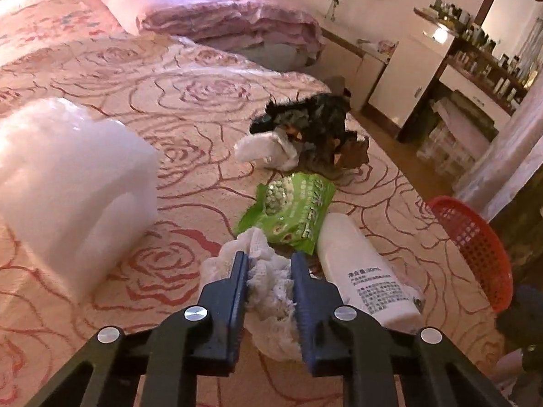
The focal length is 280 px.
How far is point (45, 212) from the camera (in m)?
0.09
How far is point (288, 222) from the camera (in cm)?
17.5
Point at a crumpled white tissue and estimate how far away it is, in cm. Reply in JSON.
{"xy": [267, 291], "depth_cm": 10.6}
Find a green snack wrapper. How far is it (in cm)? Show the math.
Location: (290, 208)
Endpoints: (255, 197), (323, 220)
Apparent span = √((323 − 255)² + (220 − 197)²) = 72 px
Physical span ≈ 4.8 cm
Distance from the camera = focal length × physical span / apparent span = 280 × 4.8 / 72 = 18.7 cm
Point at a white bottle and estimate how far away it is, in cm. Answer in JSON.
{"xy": [363, 267], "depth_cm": 14.4}
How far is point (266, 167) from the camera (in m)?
0.23
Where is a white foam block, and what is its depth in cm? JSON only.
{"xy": [61, 180], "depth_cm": 9.5}
